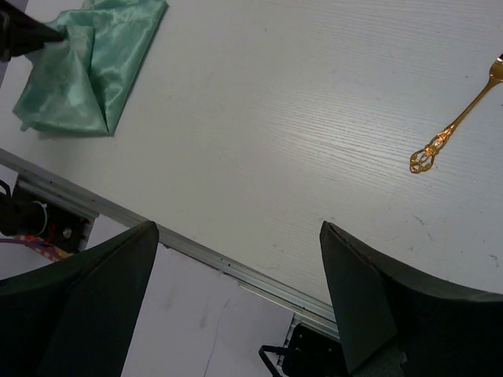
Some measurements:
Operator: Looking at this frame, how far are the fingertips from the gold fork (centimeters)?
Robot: I'd put it at 32 centimetres.
